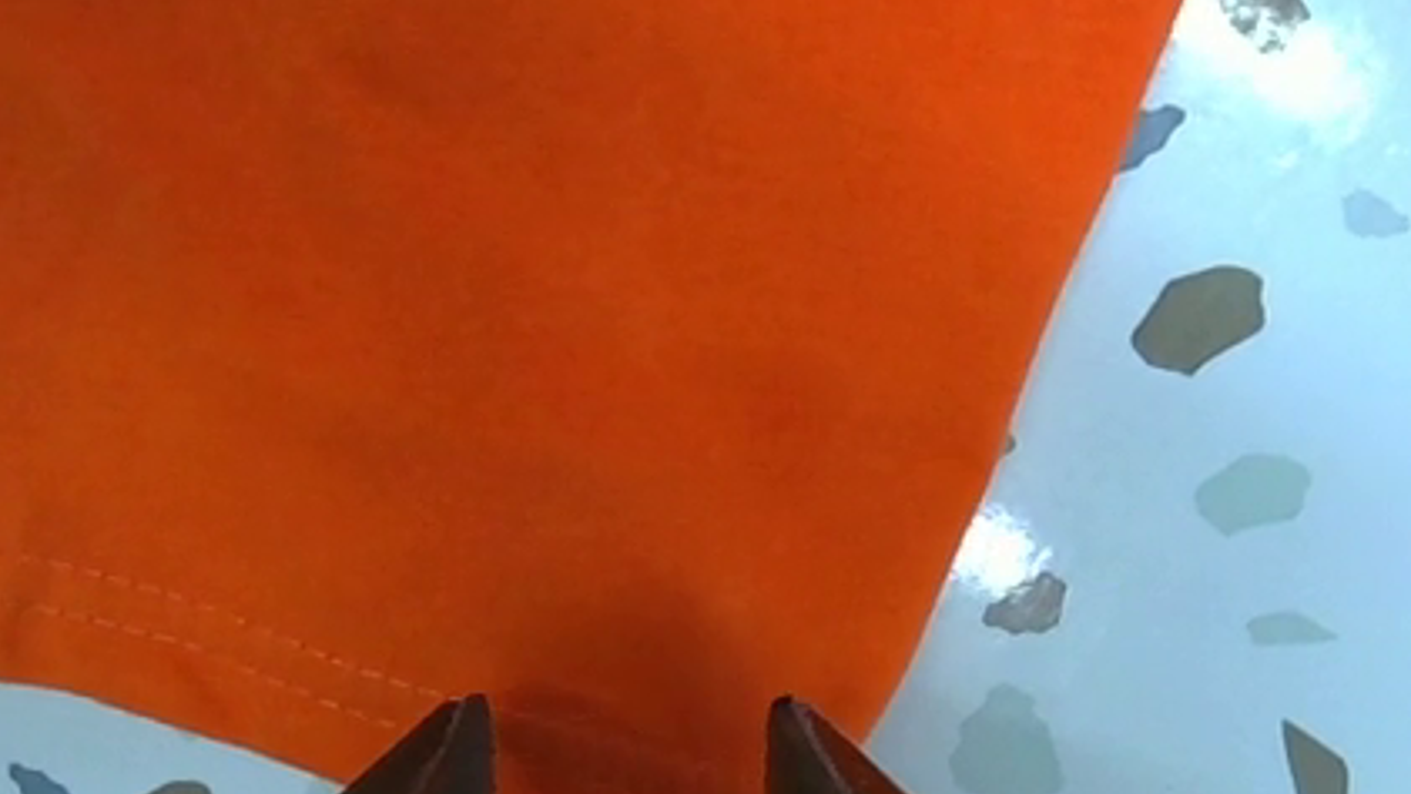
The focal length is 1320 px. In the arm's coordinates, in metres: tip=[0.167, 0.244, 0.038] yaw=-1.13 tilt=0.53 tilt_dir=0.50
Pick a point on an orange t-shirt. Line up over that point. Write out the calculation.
Orange t-shirt: pixel (279, 252)
Going straight down, the gripper lands at: (631, 664)
Offset right in the picture ≈ -0.040 m
Offset up in the picture ≈ 0.051 m
Picture right, in the arm's axes = (cos(yaw), sin(yaw)) = (cos(-1.13), sin(-1.13)) = (0.427, -0.904)
Picture up, in the arm's axes = (-sin(yaw), cos(yaw)) = (0.904, 0.427)
Move = offset right · picture right + offset up · picture up = -0.040 · (0.427, -0.904) + 0.051 · (0.904, 0.427) = (0.029, 0.058) m
New position = tip + move = (0.167, 0.244) + (0.029, 0.058) = (0.196, 0.302) m
Distance to move = √(0.029² + 0.058²) = 0.065 m
Already lined up (within 0.02 m)? 0.065 ≥ 0.02, so no
